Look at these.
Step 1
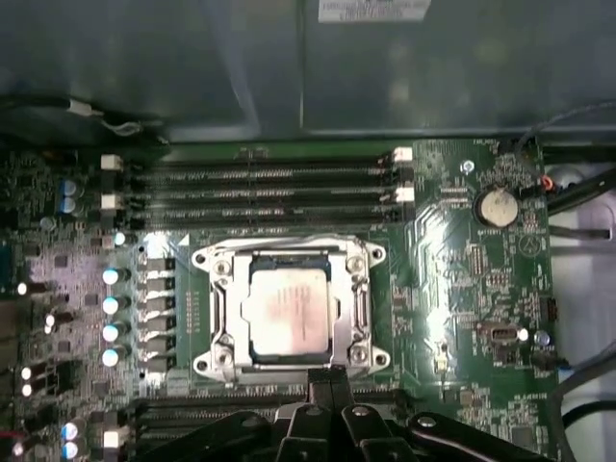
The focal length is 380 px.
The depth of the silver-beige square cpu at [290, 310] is 194 mm.
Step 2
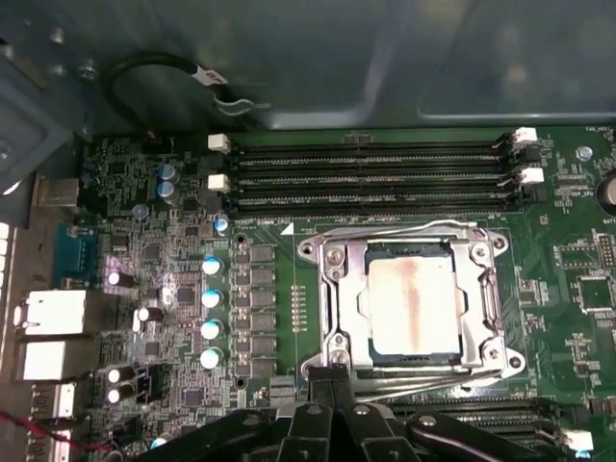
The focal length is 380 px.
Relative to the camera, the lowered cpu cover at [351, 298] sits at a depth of 175 mm.
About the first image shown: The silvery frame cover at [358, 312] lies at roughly 197 mm from the camera.
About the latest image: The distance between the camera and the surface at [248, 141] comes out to 195 mm.
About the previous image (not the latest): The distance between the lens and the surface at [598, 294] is 221 mm.
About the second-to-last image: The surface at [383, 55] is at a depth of 128 mm.
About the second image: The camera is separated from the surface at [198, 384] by 171 mm.
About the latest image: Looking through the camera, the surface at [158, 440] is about 161 mm away.
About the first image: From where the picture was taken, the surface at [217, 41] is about 118 mm away.
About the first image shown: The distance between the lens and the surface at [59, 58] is 126 mm.
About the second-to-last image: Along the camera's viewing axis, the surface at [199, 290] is 202 mm out.
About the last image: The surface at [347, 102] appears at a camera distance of 183 mm.
